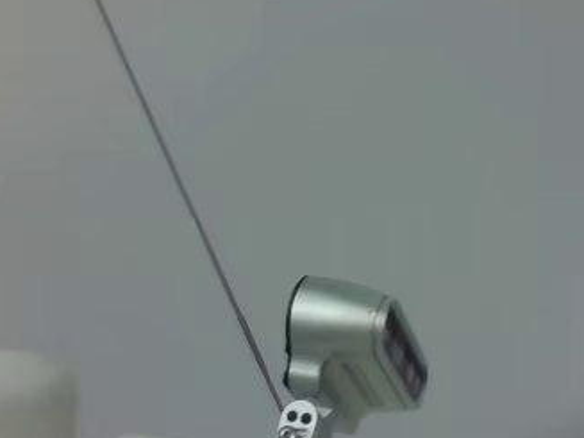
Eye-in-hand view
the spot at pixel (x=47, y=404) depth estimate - 48.8 cm
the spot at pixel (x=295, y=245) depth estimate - 82.6 cm
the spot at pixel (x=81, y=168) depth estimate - 78.4 cm
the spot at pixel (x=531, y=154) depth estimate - 87.2 cm
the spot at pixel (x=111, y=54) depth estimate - 78.9 cm
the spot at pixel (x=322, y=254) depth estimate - 83.1 cm
